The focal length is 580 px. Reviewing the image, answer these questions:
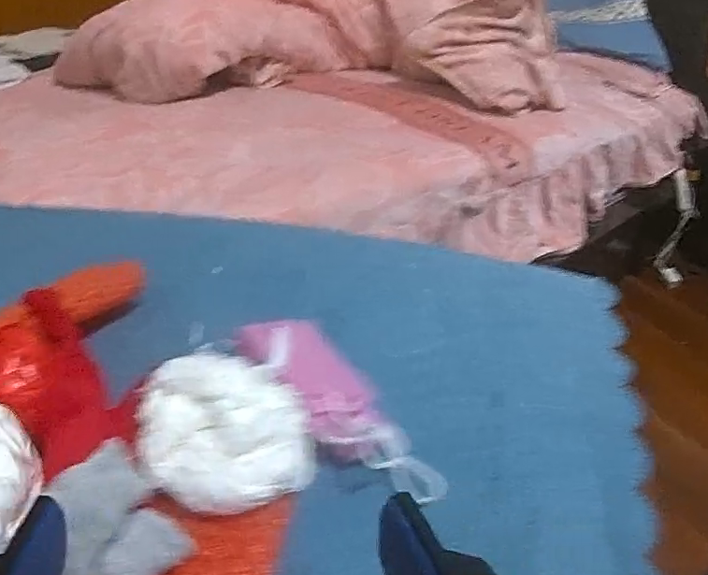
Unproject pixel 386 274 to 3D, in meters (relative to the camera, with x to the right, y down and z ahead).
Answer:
(0.021, -0.008, 0.361)

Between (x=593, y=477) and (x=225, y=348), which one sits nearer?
(x=593, y=477)

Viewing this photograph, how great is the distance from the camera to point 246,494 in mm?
172

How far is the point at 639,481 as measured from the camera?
0.777 feet

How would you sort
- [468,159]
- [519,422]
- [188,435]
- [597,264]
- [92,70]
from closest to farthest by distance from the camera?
1. [188,435]
2. [519,422]
3. [468,159]
4. [92,70]
5. [597,264]

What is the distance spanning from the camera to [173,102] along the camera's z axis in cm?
92.2

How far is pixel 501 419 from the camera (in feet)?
0.855

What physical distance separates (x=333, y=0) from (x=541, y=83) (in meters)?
0.475

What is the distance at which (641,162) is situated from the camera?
122.7 cm

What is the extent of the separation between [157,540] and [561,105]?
113.4 cm

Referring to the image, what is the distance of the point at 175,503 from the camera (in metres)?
0.180

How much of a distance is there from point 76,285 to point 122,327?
0.129 ft

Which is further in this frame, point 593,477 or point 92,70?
point 92,70

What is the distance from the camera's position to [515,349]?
1.010ft

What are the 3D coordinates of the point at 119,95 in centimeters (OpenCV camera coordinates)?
(-43.4, -38.5, 100.7)

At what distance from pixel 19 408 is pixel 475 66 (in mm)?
939

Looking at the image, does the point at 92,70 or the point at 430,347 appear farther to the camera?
the point at 92,70

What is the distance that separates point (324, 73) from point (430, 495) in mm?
1061

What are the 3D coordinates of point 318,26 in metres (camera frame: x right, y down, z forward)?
(-0.050, -0.547, 1.121)

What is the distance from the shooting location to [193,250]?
0.376 meters

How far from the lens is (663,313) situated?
1339 millimetres

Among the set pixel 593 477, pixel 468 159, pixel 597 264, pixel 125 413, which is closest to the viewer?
pixel 125 413

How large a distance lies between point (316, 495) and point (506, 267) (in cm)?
22.8
